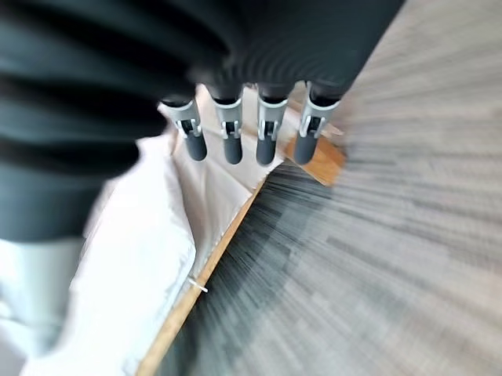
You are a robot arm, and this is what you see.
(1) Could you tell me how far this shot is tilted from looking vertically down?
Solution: 61°.
